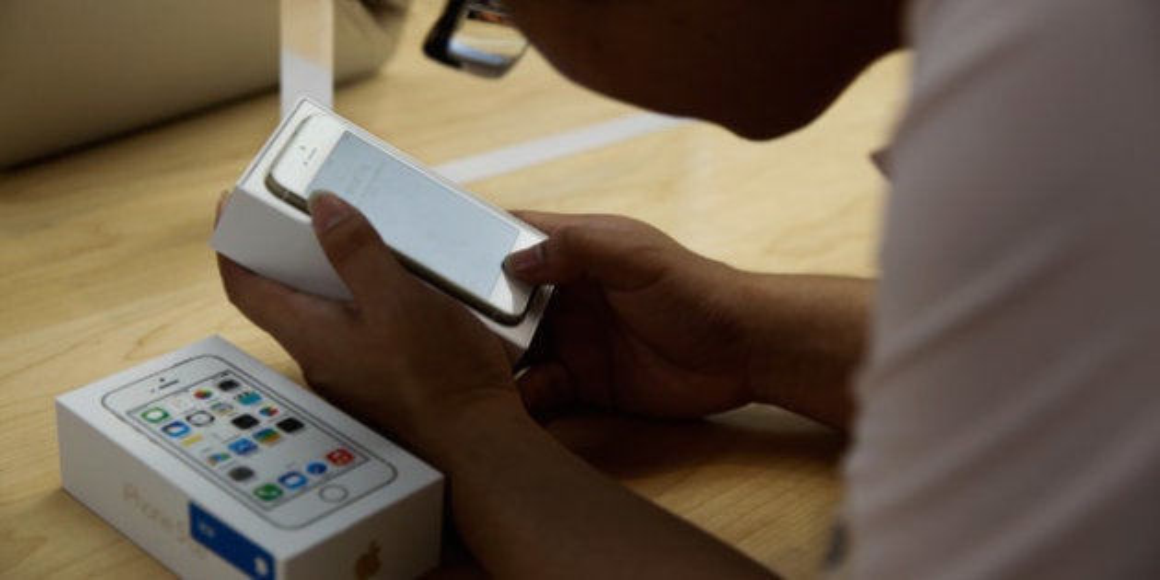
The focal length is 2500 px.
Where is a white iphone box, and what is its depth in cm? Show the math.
Pixel: (393, 210)
Endpoints: (245, 174), (551, 288)
Span in the image = √((551 − 245)² + (288 − 174)²) = 327 px
Actual span ≈ 13.0 cm
Depth = focal length × actual span / span in the image = 2500 × 13.0 / 327 = 99.4 cm
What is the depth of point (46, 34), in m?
1.148
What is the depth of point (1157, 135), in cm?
69.5
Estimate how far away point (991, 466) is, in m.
0.709
